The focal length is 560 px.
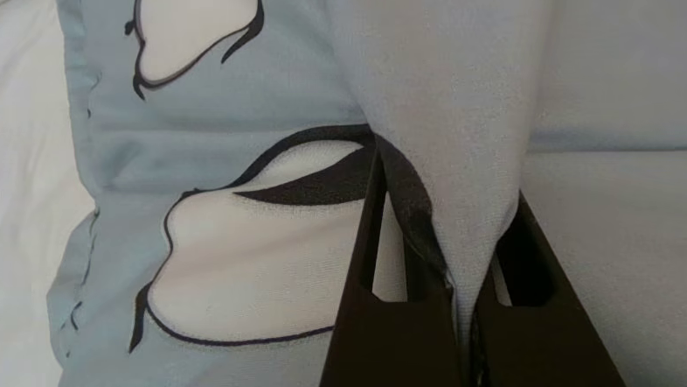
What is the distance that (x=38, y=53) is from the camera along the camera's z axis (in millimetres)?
891

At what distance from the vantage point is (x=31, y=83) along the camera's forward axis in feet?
2.837

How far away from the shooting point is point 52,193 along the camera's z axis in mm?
751

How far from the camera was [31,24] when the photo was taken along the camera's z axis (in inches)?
36.65

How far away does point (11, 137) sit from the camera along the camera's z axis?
828 mm

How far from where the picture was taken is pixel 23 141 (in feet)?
2.680

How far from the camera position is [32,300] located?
2.255ft

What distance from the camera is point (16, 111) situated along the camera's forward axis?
33.47 inches
